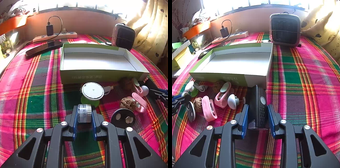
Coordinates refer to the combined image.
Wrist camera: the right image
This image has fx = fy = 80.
Prompt: Can you tell if pixel (270, 112) is more than 45 millimeters away from the camera?
a. No
b. Yes
Response: b

Prompt: Which is farther from the spot the photo was taken from, the plaid cloth at pixel (316, 82) or the small dark fan at pixel (285, 30)?
a. the small dark fan
b. the plaid cloth
Response: a

Prompt: what depth is pixel (192, 101) at
a. 158 millimeters
b. 77 millimeters
c. 110 millimeters
Response: a

